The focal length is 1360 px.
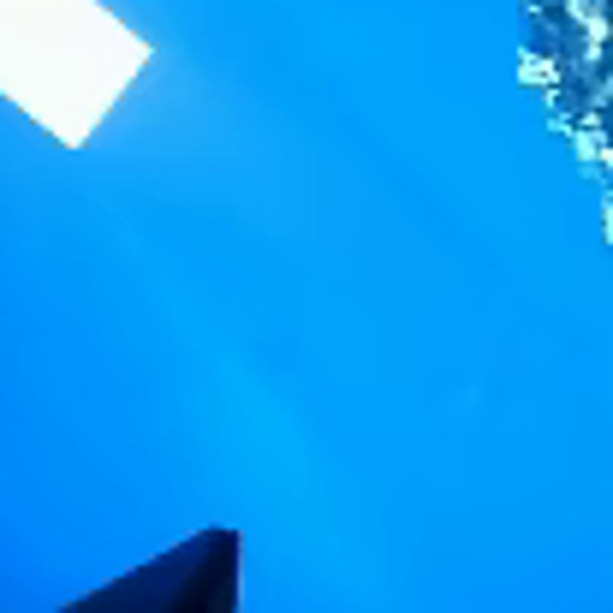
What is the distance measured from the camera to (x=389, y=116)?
34.2cm

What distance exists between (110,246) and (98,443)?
0.053 m

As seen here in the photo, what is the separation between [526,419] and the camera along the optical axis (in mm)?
358

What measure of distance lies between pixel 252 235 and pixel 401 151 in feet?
0.144

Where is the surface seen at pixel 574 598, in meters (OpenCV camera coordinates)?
(0.072, 0.079, 0.369)

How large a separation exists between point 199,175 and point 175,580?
0.701 ft

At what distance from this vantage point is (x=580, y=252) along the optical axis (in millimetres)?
347

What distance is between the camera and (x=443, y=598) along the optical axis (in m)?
0.370

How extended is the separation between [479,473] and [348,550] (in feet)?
0.135

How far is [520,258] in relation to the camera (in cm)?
34.9

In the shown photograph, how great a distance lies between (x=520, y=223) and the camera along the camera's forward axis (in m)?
0.346

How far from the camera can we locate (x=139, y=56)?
343mm

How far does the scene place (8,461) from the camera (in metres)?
0.369

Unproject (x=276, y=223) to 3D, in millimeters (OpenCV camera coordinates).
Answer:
(-8, -21, 350)

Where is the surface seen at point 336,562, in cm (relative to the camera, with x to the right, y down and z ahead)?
(0.8, 6.9, 37.0)

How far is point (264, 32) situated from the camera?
340 millimetres

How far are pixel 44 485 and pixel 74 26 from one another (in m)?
0.122

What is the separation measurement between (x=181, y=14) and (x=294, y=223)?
6.0 centimetres
